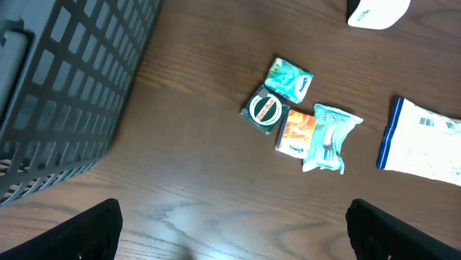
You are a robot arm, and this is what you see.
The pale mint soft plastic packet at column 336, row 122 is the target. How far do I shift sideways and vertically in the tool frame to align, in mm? It's 179 mm to the right and 92 mm down.
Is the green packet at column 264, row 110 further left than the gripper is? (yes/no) No.
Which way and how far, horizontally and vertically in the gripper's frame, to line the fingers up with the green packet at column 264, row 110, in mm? The alignment correction needed for the green packet at column 264, row 110 in the gripper's frame is 56 mm to the right and 75 mm down.
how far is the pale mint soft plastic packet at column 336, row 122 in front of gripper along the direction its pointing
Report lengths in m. Approximately 0.29 m.
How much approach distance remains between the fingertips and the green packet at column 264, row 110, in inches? 12 in from the fingertips.
